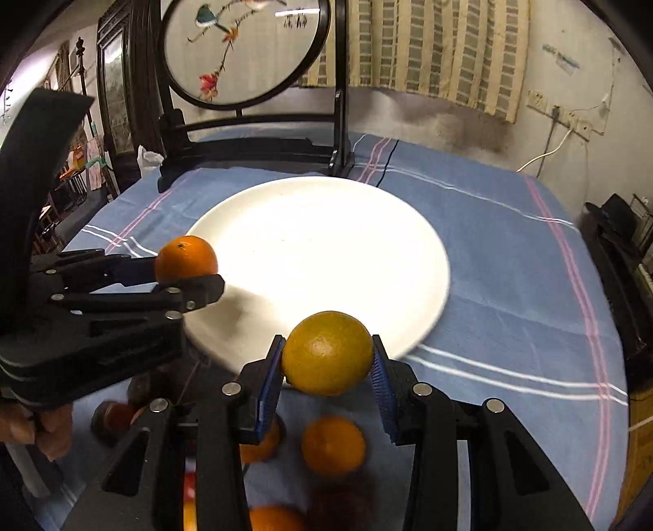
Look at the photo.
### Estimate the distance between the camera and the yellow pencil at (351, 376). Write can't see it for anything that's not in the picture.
can't see it

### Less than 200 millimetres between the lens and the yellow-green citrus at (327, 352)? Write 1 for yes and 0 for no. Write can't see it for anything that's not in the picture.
1

